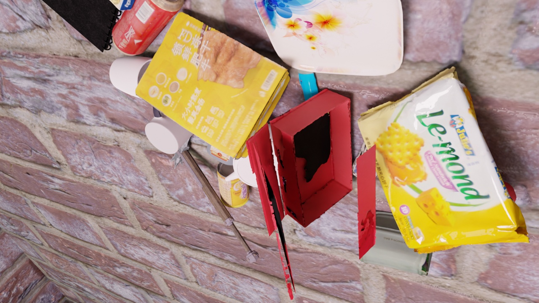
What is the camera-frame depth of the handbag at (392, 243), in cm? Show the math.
Opposite edges: (361, 258), (427, 273)
Actual size across the line of sight ≈ 12.8 cm
Apparent size = √((427 − 361)² + (273 − 258)²) = 68 px
Focal length ≈ 390 px
Distance from the camera = focal length × actual size / apparent size = 390 × 12.8 / 68 = 73.4 cm
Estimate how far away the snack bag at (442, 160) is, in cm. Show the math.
Opposite edges: (448, 68), (525, 242)
Actual size across the line of sight ≈ 27.2 cm
Apparent size = √((525 − 448)² + (242 − 68)²) = 190 px
Distance from the camera = focal length × actual size / apparent size = 390 × 27.2 / 190 = 55.8 cm
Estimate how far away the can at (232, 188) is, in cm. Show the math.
Opposite edges: (230, 165), (236, 207)
Actual size across the line of sight ≈ 9.6 cm
Apparent size = √((236 − 230)² + (207 − 165)²) = 42 px
Distance from the camera = focal length × actual size / apparent size = 390 × 9.6 / 42 = 89.1 cm
